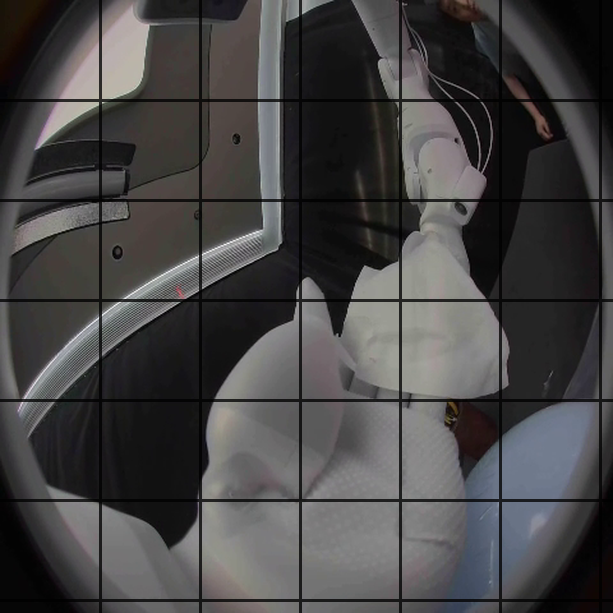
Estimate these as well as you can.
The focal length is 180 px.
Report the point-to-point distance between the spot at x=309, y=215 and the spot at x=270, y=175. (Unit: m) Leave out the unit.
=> 0.45
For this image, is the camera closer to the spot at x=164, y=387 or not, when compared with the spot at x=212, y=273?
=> yes
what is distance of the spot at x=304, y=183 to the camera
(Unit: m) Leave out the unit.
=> 1.30
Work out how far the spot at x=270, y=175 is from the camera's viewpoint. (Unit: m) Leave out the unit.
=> 1.32
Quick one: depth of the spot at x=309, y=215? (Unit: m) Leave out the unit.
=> 1.40
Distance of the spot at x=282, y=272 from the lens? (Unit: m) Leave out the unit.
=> 1.47
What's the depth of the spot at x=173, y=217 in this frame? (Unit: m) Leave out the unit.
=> 0.92
